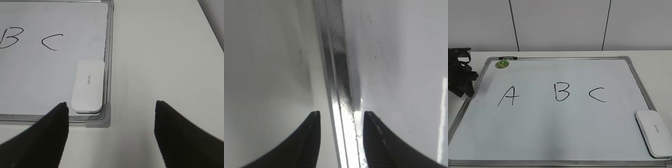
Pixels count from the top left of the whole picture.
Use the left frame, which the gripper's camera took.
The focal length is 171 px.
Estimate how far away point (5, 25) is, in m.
0.526
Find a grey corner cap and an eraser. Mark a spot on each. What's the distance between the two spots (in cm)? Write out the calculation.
Grey corner cap: pixel (99, 119), depth ≈ 32.9 cm
Eraser: pixel (88, 86), depth ≈ 35.4 cm
Gap in the image plane ≈ 6.8 cm
Depth gap = 35.4 - 32.9 = 2.5 cm
Total distance = √(gap in the image plane² + depth gap²) = √(6.8² + 2.5²) = 7.2 cm
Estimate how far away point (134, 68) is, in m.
0.421
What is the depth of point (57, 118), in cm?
9.7
